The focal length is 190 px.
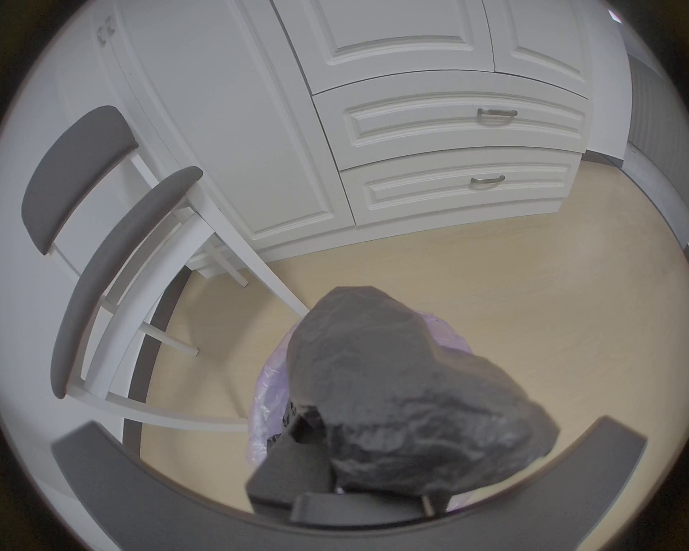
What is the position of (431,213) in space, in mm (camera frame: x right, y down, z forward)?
(267, -190, 522)

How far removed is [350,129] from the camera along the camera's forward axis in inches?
13.25

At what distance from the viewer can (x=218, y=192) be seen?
0.444 meters

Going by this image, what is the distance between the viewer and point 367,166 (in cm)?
40.8

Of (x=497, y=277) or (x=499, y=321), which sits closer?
(x=499, y=321)

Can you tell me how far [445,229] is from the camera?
558 mm

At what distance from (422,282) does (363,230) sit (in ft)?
0.807

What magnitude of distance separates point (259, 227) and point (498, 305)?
718mm

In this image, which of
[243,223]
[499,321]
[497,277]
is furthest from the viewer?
[243,223]

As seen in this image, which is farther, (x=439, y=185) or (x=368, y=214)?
(x=368, y=214)

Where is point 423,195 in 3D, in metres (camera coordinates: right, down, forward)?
(0.221, -0.224, 0.469)

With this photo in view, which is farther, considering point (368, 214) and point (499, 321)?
point (368, 214)

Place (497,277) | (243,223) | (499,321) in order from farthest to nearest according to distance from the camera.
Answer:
(243,223) → (497,277) → (499,321)

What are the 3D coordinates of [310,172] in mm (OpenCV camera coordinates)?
(-85, -258, 422)

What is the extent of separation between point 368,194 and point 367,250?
0.622ft

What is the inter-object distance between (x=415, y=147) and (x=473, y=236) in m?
0.333

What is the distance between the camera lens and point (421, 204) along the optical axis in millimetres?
488

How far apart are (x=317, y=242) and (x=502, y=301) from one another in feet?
1.902

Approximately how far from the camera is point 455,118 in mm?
291

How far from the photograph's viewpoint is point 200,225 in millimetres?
208

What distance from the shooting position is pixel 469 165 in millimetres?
379

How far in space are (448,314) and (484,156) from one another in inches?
16.28

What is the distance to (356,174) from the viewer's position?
0.427 meters
